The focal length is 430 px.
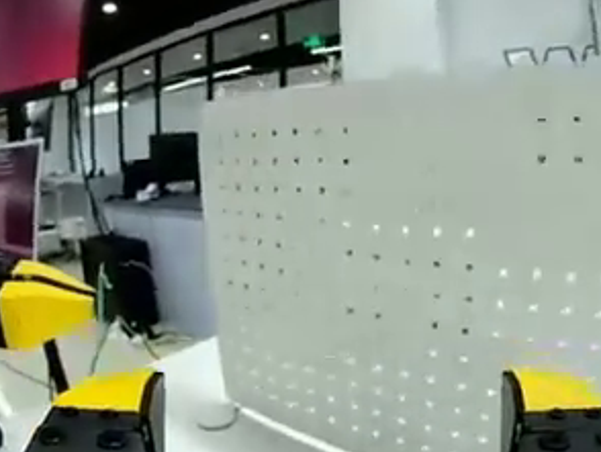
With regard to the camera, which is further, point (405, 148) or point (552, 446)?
point (405, 148)

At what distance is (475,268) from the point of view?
0.292m

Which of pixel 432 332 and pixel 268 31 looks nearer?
pixel 432 332

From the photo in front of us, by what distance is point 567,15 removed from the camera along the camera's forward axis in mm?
2016

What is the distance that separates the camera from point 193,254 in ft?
7.576

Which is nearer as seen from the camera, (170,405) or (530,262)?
(530,262)

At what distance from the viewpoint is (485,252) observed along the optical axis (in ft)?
0.935

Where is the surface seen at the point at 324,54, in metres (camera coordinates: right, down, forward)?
(0.199, -1.534, 3.651)

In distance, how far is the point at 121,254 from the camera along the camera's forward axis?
2.435 metres

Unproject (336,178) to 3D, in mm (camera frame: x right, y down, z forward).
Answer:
(29, -39, 354)

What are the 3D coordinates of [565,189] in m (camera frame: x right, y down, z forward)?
(0.170, -0.020, 0.241)

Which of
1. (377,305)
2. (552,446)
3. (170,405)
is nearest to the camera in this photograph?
(552,446)

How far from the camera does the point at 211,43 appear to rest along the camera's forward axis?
4497 millimetres

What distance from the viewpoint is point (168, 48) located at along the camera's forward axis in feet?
15.909

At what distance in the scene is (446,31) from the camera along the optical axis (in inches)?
94.71

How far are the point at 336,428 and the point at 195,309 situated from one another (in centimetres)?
207.7

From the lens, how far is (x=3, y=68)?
1.727ft

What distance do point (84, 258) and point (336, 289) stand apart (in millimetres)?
2557

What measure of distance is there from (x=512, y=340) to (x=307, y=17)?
397.7 cm

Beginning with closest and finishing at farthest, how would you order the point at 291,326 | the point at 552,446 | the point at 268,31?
the point at 552,446
the point at 291,326
the point at 268,31

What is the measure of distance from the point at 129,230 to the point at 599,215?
2707mm

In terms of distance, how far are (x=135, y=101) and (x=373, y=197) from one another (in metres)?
5.513

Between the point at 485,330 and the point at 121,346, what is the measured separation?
7.880 feet
